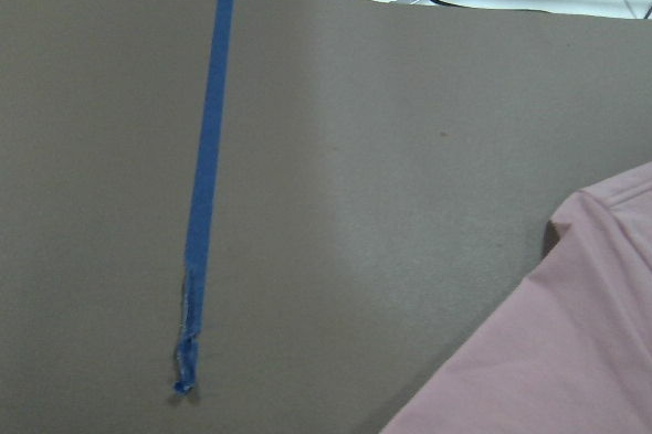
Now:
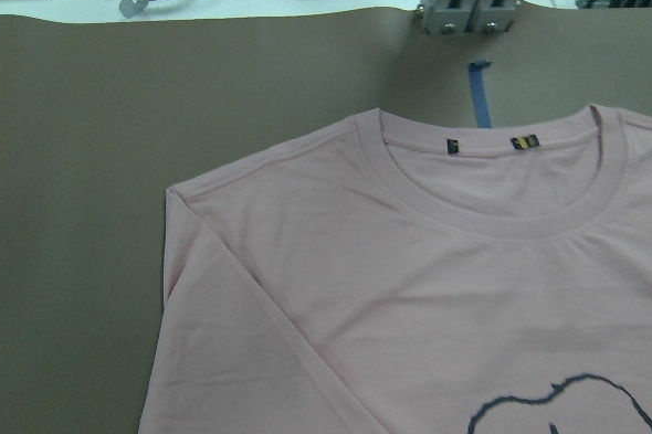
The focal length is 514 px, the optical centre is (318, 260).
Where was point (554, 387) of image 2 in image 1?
out of view
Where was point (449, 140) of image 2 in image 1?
out of view
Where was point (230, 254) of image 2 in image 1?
out of view
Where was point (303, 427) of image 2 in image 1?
out of view
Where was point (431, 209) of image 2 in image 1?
out of view
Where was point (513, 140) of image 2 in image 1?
out of view
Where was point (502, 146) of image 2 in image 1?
out of view
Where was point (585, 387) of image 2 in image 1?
out of view
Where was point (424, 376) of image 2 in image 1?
out of view
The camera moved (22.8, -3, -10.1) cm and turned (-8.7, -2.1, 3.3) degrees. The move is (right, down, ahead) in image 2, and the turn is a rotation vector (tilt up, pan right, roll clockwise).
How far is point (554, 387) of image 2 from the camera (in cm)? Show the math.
Same point in image 1: out of view, so can't triangulate
Depth by eye ~ 29.7 cm
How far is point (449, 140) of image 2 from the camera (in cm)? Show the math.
Same point in image 1: out of view, so can't triangulate
Depth by eye ~ 36.5 cm
